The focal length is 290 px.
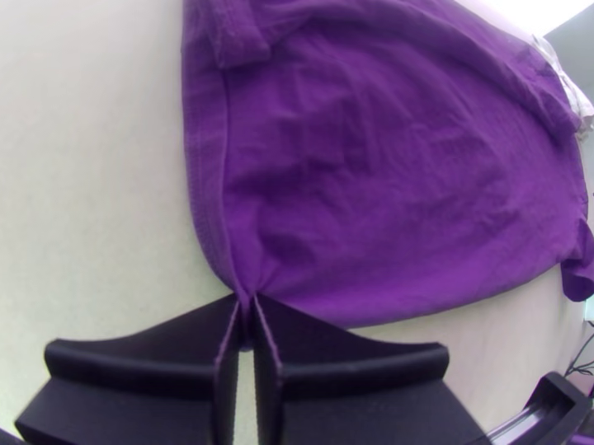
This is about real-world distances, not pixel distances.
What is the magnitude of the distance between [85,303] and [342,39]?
0.577 ft

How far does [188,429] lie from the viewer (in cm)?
3.0

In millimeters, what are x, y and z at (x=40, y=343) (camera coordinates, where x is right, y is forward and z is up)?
(-96, 68, -48)

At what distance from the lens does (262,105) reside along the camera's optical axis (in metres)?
0.113

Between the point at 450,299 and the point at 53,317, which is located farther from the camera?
the point at 450,299

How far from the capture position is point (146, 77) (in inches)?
3.60

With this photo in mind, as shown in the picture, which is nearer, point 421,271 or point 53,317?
point 53,317

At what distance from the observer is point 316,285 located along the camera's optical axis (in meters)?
0.120

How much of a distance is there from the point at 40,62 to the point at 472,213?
0.815ft

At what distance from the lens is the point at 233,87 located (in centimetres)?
11.0

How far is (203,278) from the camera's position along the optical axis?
0.096 meters

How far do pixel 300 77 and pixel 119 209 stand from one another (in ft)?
0.318

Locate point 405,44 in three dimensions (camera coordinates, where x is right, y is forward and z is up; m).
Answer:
(0.075, 0.149, 0.113)

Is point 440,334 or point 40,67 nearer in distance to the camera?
point 40,67

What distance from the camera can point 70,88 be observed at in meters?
0.079

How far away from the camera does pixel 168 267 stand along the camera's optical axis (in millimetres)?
91

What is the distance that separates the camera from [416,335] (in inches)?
5.38

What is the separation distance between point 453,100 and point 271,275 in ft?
0.532

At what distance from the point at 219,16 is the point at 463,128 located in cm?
15.8

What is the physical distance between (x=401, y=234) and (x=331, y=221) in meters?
0.041

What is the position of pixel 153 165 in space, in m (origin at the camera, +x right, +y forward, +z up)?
(-0.051, 0.091, 0.021)
